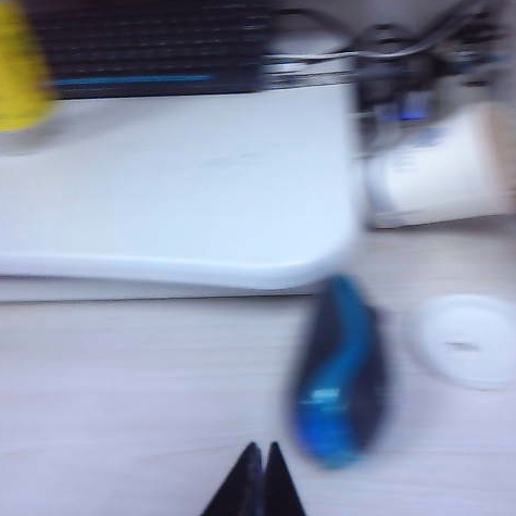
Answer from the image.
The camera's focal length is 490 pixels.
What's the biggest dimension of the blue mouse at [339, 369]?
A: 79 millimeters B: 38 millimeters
A: 79 millimeters
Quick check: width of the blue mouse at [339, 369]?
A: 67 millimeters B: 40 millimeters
B: 40 millimeters
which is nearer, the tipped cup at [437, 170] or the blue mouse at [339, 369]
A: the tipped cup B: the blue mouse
B: the blue mouse
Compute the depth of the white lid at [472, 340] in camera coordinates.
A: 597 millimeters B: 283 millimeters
B: 283 millimeters
